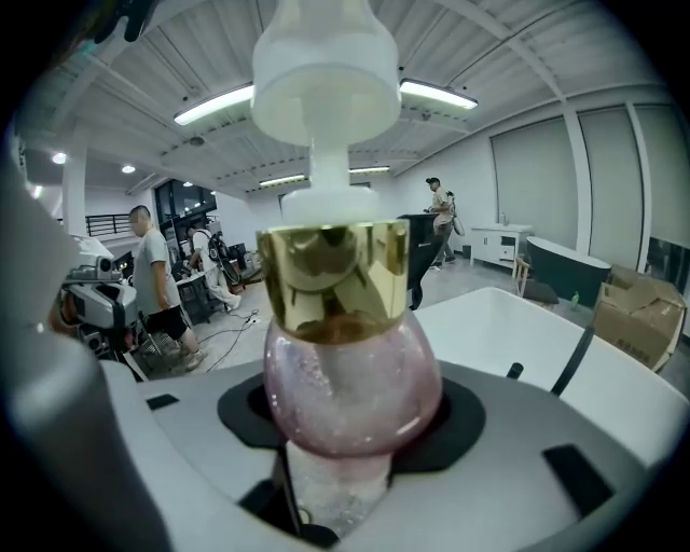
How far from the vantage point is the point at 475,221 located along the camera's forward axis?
2.87 meters

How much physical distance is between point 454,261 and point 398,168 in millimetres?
3903

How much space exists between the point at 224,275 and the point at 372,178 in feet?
18.70

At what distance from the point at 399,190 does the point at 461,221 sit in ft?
10.42

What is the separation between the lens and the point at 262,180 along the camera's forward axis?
11.520 feet

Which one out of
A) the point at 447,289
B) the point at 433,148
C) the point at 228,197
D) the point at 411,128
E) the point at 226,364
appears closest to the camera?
the point at 226,364

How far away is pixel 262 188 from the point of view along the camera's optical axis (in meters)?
4.86

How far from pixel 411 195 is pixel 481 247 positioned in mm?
3333

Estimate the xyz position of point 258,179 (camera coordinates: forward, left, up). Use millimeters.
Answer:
(3682, 2409, 2576)

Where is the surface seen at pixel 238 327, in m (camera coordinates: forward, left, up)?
(1.942, 1.500, -0.708)

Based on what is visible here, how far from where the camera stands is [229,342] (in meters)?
1.63

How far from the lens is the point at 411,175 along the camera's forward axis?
184.88 inches

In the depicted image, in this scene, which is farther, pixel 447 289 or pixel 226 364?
pixel 447 289

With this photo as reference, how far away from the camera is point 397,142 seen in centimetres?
320.6

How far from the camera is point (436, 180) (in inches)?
110.69

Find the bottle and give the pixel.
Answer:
[350, 371]

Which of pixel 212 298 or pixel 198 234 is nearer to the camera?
pixel 198 234

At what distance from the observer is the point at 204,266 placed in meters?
2.26
